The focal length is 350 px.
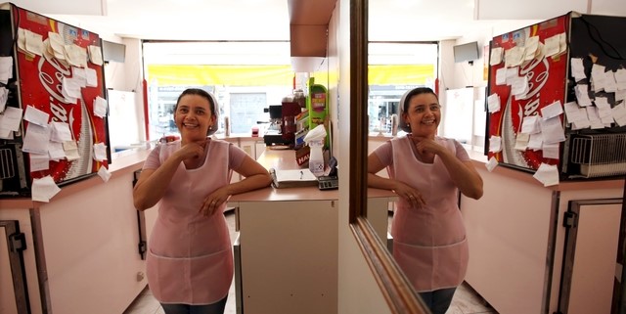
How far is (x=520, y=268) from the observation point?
52 cm

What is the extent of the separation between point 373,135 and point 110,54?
455 centimetres

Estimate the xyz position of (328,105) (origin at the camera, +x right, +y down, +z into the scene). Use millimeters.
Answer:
(111, -378, 2557)

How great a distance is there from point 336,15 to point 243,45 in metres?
3.86

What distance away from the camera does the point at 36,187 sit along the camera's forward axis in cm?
174

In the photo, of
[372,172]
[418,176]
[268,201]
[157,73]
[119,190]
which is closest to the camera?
[418,176]

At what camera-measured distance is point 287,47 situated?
5.58m

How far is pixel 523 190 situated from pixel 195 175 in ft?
4.33

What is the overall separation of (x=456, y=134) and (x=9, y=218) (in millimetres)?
2128

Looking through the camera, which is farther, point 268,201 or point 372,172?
point 268,201

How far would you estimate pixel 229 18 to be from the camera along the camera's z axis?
4.05 m

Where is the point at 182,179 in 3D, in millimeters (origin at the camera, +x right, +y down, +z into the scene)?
(-565, 97, 1517)

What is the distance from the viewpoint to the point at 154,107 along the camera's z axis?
18.1ft

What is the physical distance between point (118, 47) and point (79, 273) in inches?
136

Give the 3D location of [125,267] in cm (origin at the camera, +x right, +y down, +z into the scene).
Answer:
(-137, 81, 257)

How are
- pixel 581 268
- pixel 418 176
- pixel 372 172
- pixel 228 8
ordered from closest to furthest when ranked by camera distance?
1. pixel 581 268
2. pixel 418 176
3. pixel 372 172
4. pixel 228 8

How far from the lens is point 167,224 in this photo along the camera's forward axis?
1518 millimetres

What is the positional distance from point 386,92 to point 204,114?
3.30ft

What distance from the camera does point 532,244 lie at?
1.57 feet

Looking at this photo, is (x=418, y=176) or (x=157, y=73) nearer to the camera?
(x=418, y=176)

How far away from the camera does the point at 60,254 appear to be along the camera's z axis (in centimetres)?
193

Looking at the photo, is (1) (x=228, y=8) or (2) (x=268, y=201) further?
(1) (x=228, y=8)

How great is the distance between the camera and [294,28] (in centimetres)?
268
